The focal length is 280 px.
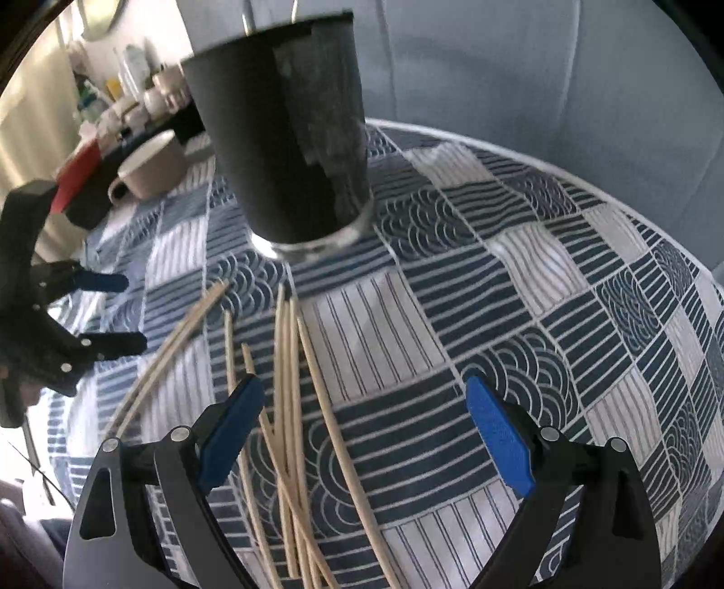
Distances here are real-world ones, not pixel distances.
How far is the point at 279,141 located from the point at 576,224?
10.85 inches

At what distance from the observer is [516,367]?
0.153 m

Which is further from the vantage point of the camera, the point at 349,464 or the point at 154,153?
the point at 154,153

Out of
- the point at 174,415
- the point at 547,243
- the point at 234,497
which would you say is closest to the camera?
the point at 234,497

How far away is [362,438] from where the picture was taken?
0.143 metres

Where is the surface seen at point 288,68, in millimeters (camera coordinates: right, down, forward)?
(-35, -112, 96)

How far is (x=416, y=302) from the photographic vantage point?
18.4 centimetres

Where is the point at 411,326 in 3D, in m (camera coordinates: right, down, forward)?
(0.032, 0.016, 0.175)

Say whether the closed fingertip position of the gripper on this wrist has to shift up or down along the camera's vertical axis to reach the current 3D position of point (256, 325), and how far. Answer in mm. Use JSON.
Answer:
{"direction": "up", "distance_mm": 20}

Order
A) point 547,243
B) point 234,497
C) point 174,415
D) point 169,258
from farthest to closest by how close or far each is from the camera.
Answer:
point 169,258, point 547,243, point 174,415, point 234,497

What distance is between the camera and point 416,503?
12.0 centimetres

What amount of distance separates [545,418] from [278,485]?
0.164 meters

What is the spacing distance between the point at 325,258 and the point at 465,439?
15.9 centimetres

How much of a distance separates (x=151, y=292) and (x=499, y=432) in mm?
288

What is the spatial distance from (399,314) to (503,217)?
5.46 inches

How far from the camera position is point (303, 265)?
0.682 ft

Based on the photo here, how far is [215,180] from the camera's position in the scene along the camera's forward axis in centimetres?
29.6

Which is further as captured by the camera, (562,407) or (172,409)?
(172,409)

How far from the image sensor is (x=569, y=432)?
125 millimetres

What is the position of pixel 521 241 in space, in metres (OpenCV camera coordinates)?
(0.135, -0.051, 0.203)

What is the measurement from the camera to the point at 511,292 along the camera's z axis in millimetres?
181

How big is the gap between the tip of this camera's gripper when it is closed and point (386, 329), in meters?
0.052

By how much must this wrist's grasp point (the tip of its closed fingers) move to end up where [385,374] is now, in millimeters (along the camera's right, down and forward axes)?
(14, 6, 32)

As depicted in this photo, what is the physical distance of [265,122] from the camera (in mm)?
119

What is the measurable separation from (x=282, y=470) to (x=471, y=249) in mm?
201

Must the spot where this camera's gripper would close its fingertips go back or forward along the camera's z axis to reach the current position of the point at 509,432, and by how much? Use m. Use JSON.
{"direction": "back", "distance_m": 0.056}
